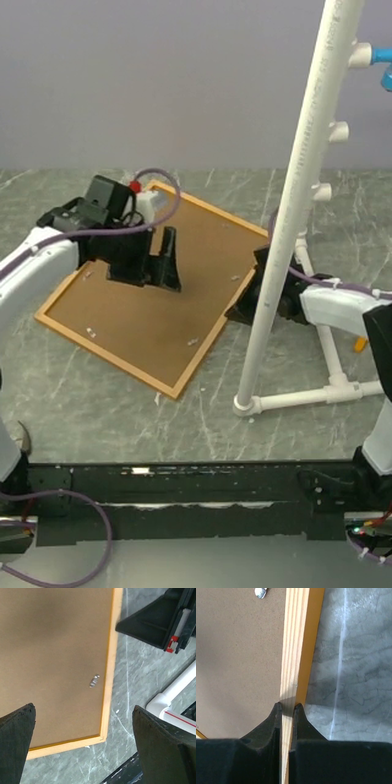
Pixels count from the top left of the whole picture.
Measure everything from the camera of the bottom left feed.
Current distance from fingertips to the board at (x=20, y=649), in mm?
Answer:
140 mm
